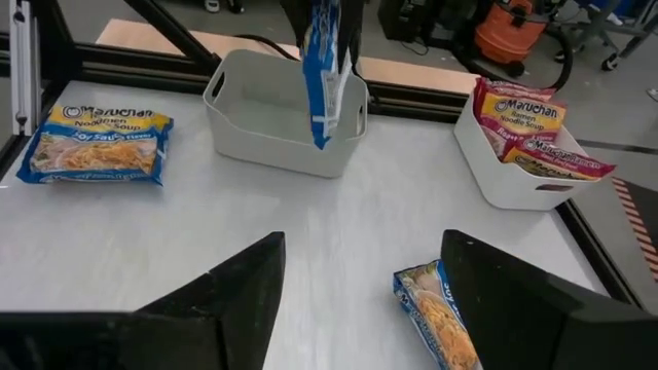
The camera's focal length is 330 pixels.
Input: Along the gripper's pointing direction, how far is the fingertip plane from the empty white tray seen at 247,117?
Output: 39.5 cm
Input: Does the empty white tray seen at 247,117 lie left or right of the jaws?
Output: left
